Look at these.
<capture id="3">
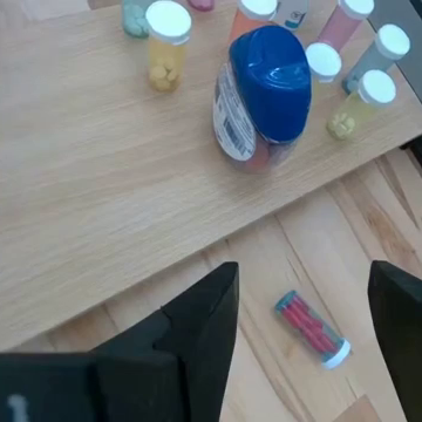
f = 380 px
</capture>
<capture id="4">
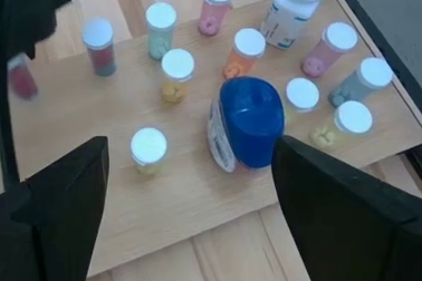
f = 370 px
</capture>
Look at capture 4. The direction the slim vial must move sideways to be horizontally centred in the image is left.
